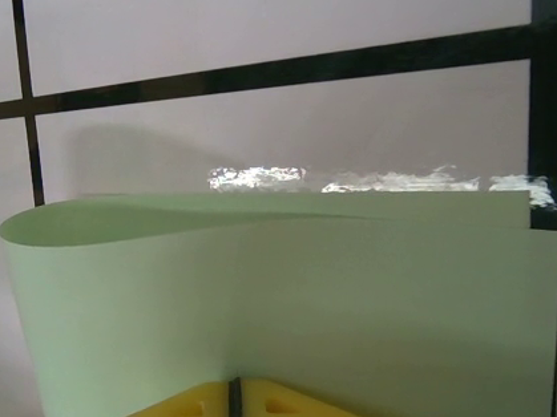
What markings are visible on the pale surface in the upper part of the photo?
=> The pale surface is crossed by dark, straight lines that divide it into sections.
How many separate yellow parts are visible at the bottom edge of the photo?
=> Two yellow parts
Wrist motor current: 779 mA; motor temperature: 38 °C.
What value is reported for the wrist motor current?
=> 779 mA
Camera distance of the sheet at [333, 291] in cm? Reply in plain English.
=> 8.2 cm or so.
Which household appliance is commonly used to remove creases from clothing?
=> A clothes iron
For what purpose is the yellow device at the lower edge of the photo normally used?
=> It appears to be a robotic gripper, which is normally used for grasping and holding objects.
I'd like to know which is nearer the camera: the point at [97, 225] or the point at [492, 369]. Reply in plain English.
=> The point at [492, 369] is closest.
